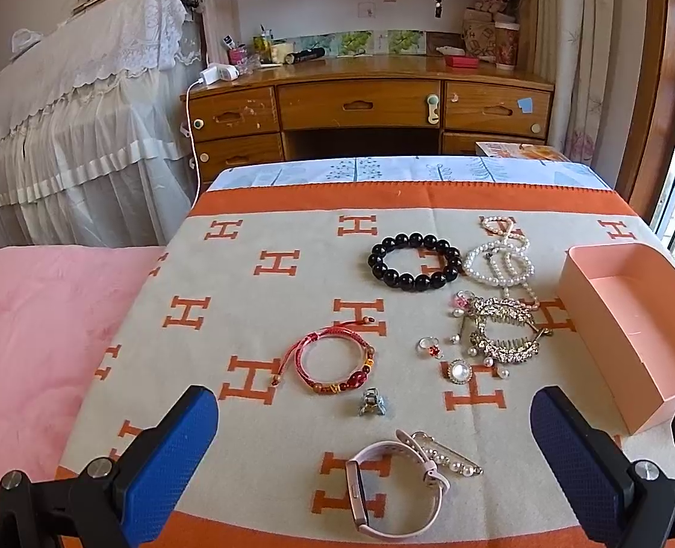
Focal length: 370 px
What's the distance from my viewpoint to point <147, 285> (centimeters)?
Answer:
39.3 centimeters
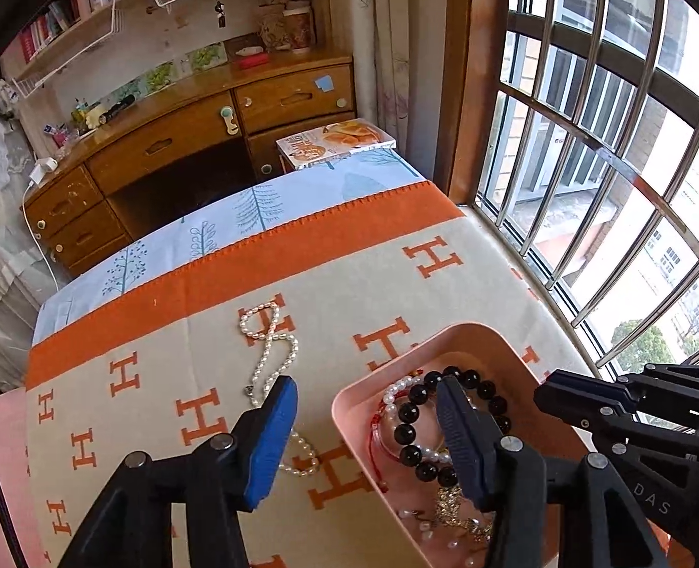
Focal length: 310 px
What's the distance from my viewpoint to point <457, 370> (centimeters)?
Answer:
20.9 centimeters
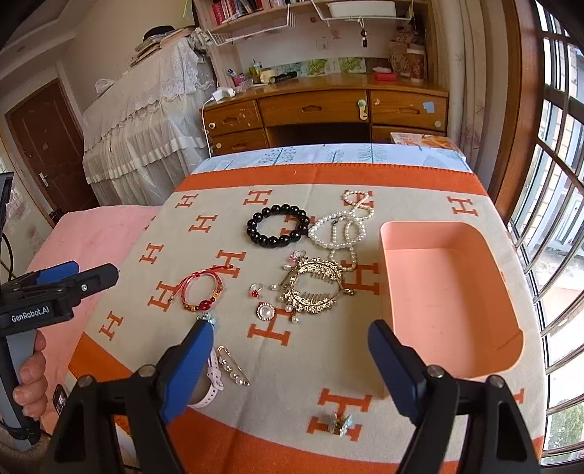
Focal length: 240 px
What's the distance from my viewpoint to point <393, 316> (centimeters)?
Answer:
16.9 centimeters
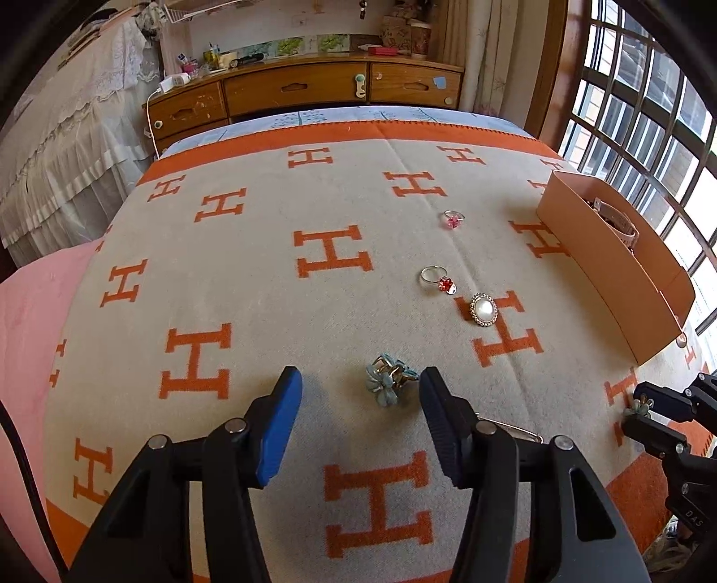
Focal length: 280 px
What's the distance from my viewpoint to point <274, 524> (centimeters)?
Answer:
8.7 centimeters
